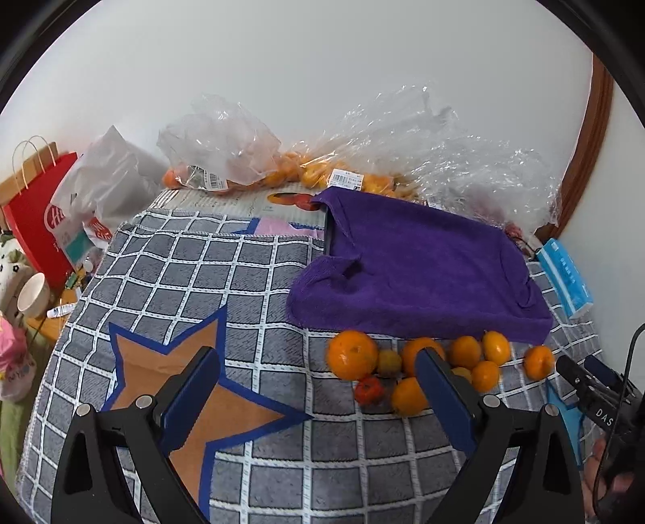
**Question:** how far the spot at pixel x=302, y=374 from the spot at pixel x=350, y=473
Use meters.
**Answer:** 0.09 m.

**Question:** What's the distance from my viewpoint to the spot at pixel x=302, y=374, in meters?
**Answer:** 0.19 m.

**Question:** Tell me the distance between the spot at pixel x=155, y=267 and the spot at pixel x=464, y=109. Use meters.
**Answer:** 0.58 m.

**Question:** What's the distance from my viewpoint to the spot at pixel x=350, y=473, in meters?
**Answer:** 0.13 m.

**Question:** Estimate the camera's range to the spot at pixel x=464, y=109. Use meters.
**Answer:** 0.34 m.

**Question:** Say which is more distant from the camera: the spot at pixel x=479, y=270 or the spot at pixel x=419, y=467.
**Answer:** The spot at pixel x=479, y=270.

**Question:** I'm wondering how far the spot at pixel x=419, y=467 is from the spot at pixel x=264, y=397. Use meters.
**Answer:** 0.13 m.

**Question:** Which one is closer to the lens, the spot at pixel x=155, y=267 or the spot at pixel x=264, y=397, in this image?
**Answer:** The spot at pixel x=264, y=397.

